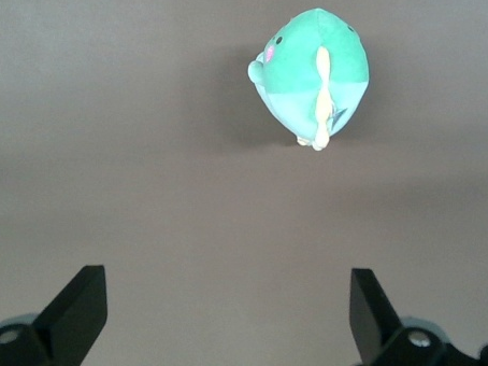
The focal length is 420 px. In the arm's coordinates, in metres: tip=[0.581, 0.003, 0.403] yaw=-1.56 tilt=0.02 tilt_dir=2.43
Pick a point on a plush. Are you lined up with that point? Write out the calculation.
Plush: at (307, 75)
Going straight down, the gripper lands at: (251, 133)
Gap right in the picture ≈ 0.055 m
Gap up in the picture ≈ 0.076 m
Picture right, in the arm's axes = (cos(yaw), sin(yaw)) = (cos(-1.56), sin(-1.56)) = (0.011, -1.000)
Picture up, in the arm's axes = (-sin(yaw), cos(yaw)) = (1.000, 0.011)
Move = gap right × picture right + gap up × picture up = 0.055 × (0.011, -1.000) + 0.076 × (1.000, 0.011) = (0.077, -0.054) m
Target = tip + move = (0.581, 0.003) + (0.077, -0.054) = (0.658, -0.051) m
Distance to move = √(0.077² + (-0.054)²) = 0.094 m
Lined up (within 0.02 m)? 0.094 ≥ 0.02, so no
